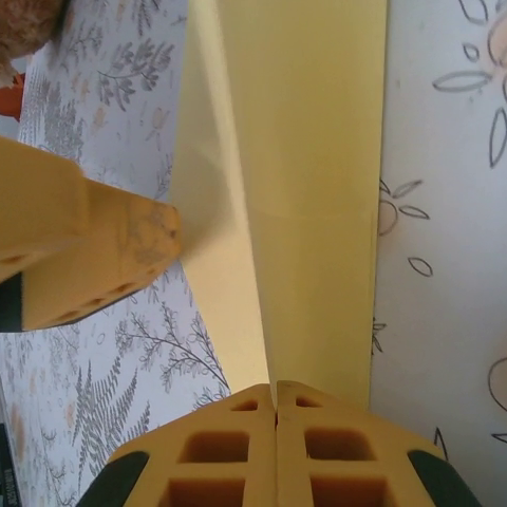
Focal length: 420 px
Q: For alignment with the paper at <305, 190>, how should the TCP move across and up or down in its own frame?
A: right by 7 millimetres; up by 40 millimetres
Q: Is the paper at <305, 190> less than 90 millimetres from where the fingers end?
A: yes
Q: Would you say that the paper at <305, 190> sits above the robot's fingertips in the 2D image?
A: yes
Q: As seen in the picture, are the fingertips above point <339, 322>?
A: no
